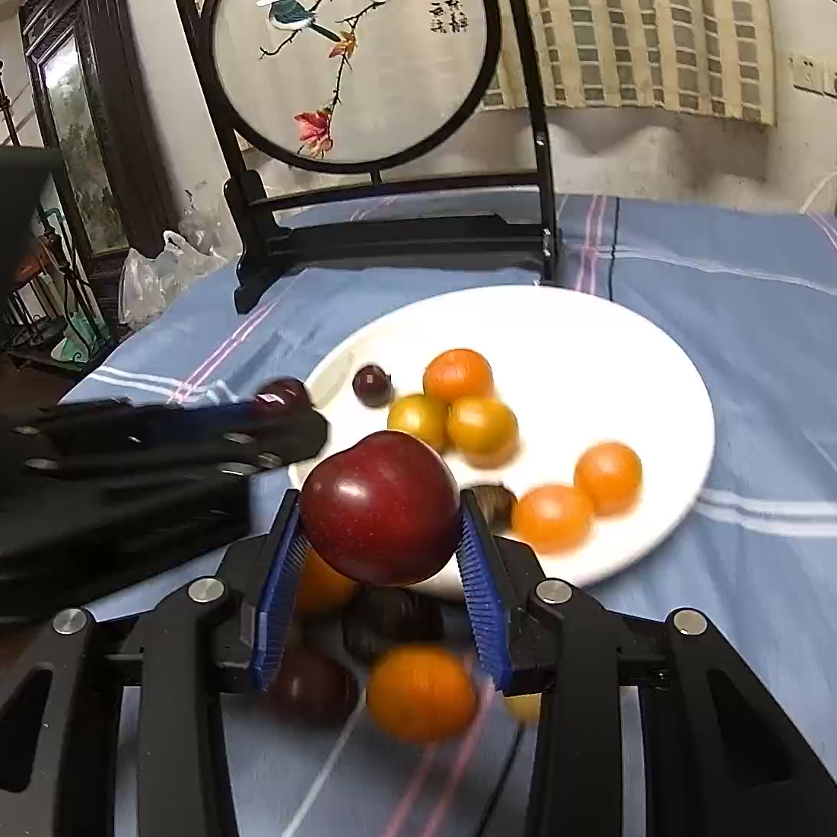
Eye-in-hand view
Query: If they were exactly equal in size, which would fill less of the frame: the red plum @ x=380, y=507 or the black-framed round embroidered screen @ x=357, y=30?
Result: The black-framed round embroidered screen.
Query: After exchanging the positions of the red plum @ x=380, y=507 and the black-framed round embroidered screen @ x=357, y=30, would the camera see the black-framed round embroidered screen @ x=357, y=30 as the nearer of the two?
Result: Yes.
